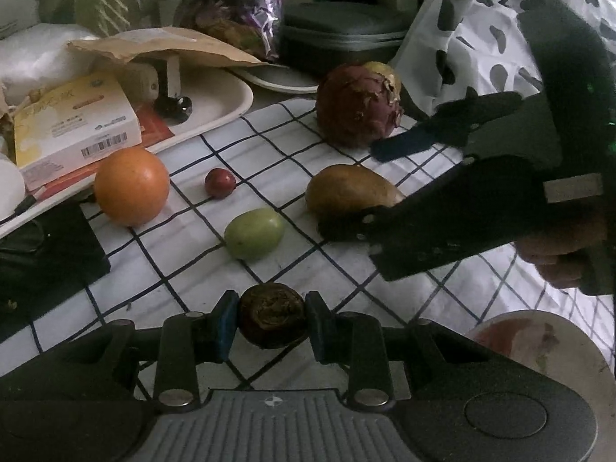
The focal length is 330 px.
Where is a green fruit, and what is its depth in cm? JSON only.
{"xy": [255, 233], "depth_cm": 19.6}
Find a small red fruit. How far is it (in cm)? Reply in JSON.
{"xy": [220, 182], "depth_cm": 23.3}
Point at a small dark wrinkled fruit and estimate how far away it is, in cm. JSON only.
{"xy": [272, 319], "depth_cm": 13.5}
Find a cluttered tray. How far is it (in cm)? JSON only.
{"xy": [226, 105], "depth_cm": 30.7}
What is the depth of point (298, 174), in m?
0.26
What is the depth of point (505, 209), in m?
0.12
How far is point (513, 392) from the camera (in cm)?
5.0
